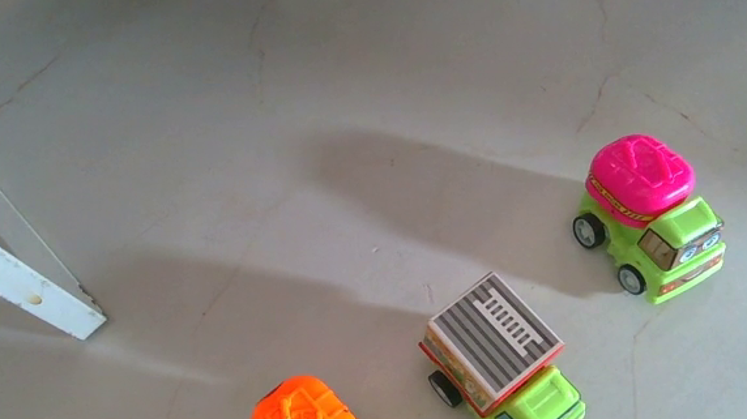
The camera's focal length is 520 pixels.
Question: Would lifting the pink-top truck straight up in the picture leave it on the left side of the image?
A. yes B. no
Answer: B

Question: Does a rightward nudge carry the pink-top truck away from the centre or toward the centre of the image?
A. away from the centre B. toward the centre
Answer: A

